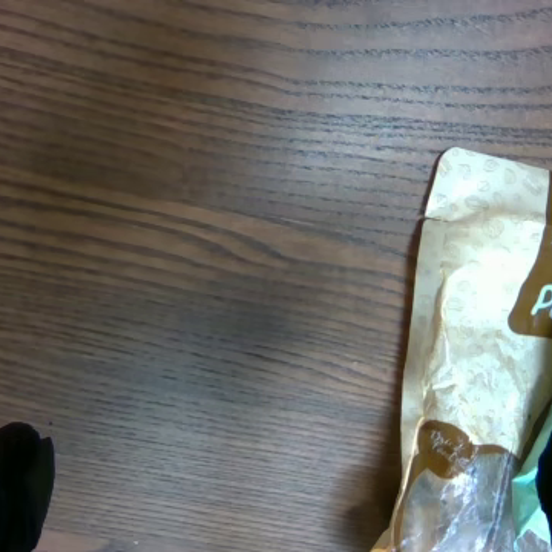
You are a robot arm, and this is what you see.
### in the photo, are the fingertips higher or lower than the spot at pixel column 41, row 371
The fingertips are lower in the photo.

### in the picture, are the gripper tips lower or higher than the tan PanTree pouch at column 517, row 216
The gripper tips are lower in the picture.

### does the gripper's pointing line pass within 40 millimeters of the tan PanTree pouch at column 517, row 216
no

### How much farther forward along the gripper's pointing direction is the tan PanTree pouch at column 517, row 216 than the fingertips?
Still 108 millimeters.

